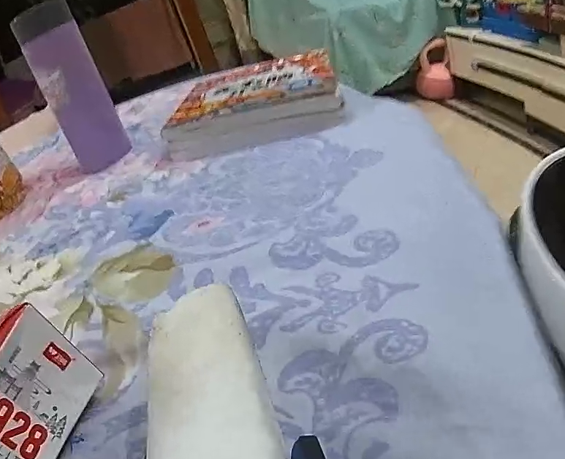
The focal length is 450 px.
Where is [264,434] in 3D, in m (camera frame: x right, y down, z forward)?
(-0.003, 0.039, 0.080)

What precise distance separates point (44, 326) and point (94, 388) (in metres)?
0.036

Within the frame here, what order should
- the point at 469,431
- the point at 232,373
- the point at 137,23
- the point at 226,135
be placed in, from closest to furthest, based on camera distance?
the point at 232,373 < the point at 469,431 < the point at 226,135 < the point at 137,23

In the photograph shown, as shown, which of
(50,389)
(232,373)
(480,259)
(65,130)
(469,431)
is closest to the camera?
(232,373)

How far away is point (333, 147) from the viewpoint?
0.331 meters

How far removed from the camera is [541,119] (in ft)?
4.228

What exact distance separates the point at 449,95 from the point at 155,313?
1833 millimetres

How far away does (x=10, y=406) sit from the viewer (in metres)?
0.128

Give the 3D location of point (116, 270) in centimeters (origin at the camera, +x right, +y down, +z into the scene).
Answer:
(-9.7, 2.2, 25.1)

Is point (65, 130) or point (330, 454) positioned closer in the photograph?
point (330, 454)

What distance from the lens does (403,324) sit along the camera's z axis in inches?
6.38

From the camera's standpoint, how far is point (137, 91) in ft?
11.642

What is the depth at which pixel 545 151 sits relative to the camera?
1266mm

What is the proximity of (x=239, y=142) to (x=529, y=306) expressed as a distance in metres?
0.280

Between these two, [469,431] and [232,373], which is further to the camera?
[469,431]

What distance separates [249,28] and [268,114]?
2.290 meters

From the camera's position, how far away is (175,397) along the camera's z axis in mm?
92

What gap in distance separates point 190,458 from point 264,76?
1.462 feet

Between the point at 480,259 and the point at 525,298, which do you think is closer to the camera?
the point at 525,298

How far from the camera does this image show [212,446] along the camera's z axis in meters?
0.077

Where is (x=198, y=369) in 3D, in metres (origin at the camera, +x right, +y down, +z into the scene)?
(-0.019, 0.032, 0.097)

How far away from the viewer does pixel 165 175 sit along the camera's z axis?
0.374 metres

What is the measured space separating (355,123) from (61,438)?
0.310m
